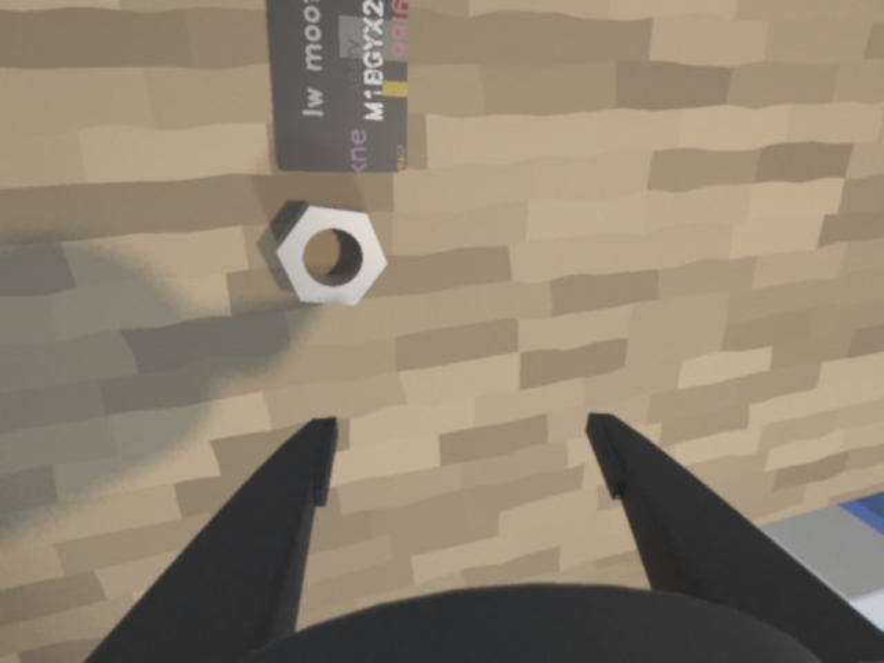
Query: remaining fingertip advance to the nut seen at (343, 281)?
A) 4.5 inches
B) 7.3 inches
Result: A
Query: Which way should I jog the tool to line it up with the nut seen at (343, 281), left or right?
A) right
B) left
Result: B
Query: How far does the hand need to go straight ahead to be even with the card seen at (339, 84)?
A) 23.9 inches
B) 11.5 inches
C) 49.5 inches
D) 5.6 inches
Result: D
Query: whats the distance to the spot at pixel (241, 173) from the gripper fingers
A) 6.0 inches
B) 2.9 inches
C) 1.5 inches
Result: A
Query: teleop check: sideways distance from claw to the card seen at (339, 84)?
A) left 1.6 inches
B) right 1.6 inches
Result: A
